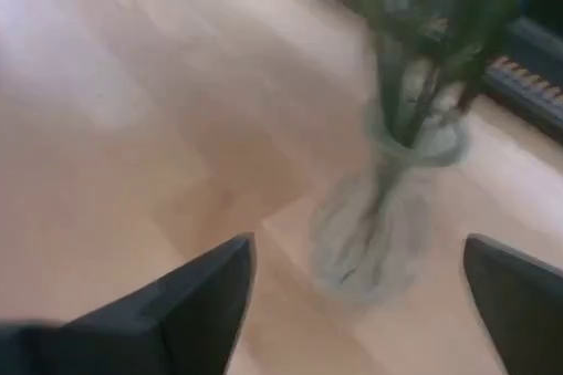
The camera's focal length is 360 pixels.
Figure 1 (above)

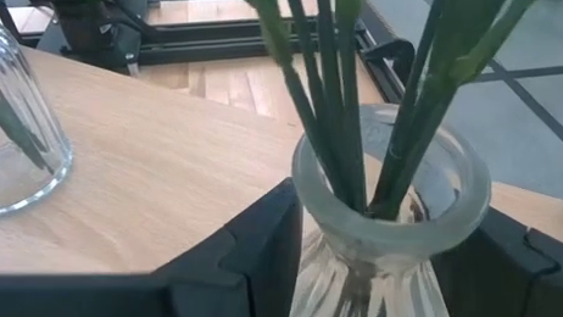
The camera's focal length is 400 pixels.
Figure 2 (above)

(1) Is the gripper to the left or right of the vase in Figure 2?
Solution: right
